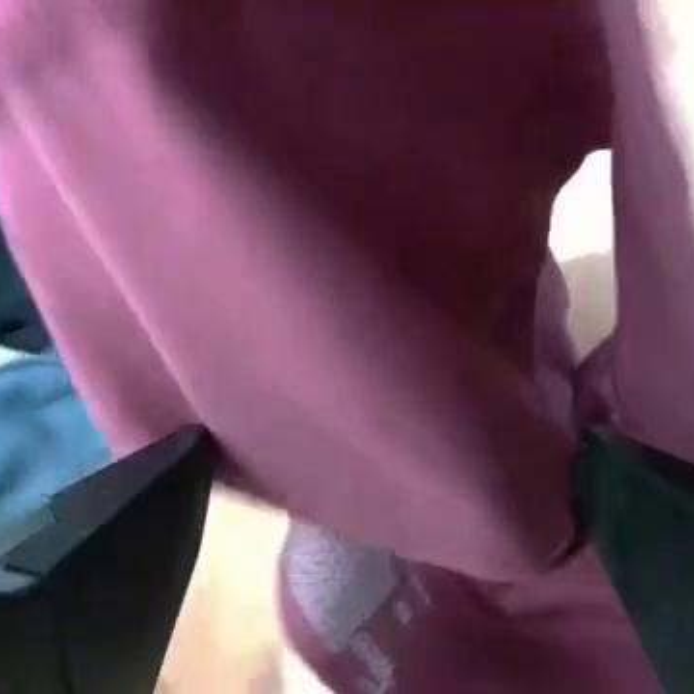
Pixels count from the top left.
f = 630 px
tip-to-maroon cloth @ column 373, row 425 offset (m): left by 0.005, then up by 0.011, then back by 0.007
